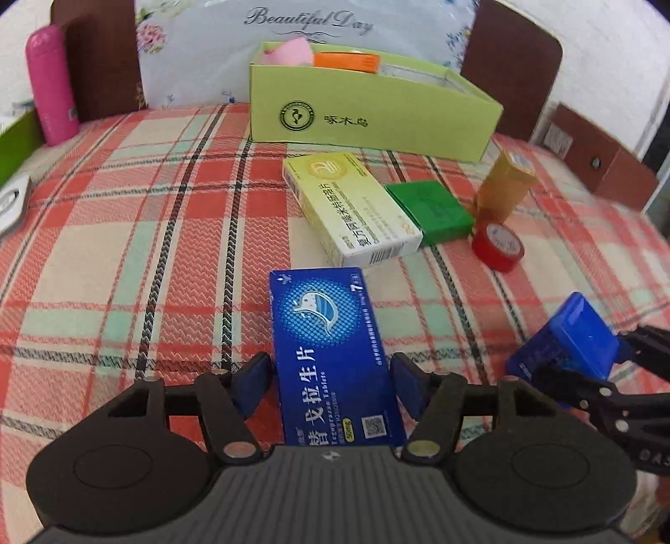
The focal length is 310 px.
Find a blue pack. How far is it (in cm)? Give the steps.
Location: (336, 386)
Edge pixels: (275, 365), (383, 352)
Apparent size = √((383 − 275)² + (365 − 352)²) = 109 px
True size ≈ 5.0 cm
Depth = focal length × true size / apparent size = 310 × 5.0 / 109 = 14.2 cm
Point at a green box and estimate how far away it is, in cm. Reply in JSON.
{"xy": [438, 114], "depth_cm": 28.2}
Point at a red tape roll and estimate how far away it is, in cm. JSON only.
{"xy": [498, 248], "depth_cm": 22.4}
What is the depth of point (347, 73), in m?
0.241
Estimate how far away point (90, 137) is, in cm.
28.9
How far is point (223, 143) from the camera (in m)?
0.287
